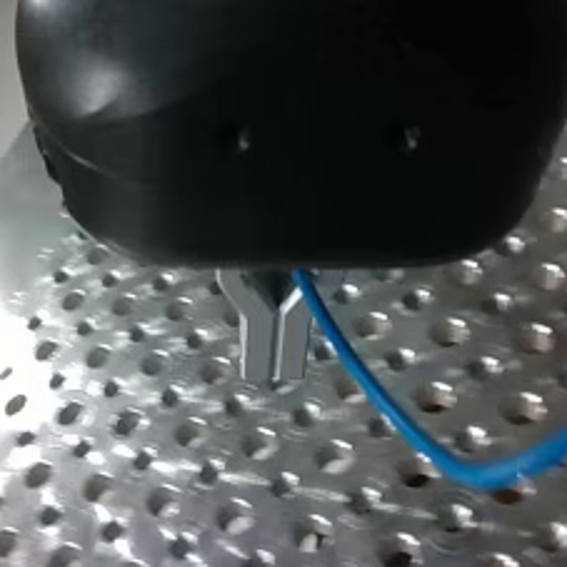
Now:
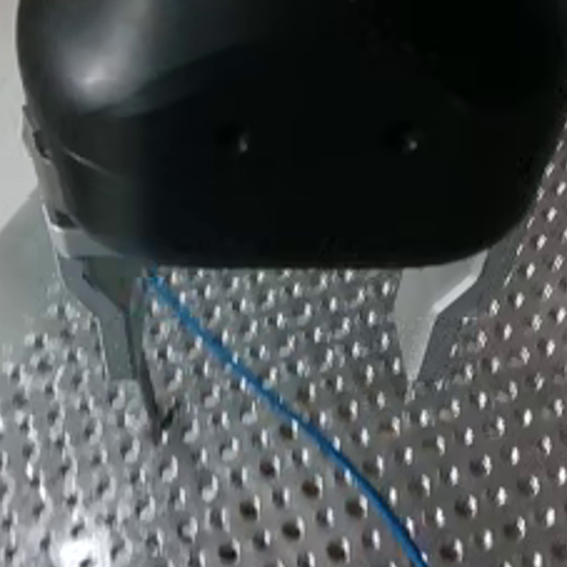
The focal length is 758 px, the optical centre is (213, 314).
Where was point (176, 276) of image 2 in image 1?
hidden
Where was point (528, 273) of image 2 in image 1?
out of view
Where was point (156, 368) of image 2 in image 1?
hidden
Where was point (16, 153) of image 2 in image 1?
hidden
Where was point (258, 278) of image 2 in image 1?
hidden
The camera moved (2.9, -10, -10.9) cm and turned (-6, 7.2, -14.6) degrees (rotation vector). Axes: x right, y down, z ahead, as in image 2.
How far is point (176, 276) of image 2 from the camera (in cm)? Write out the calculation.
Match in image 1: hidden, so can't triangulate
Depth ≈ 39.4 cm
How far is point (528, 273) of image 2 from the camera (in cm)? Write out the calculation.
Match in image 1: out of view, so can't triangulate
Depth ≈ 37.8 cm
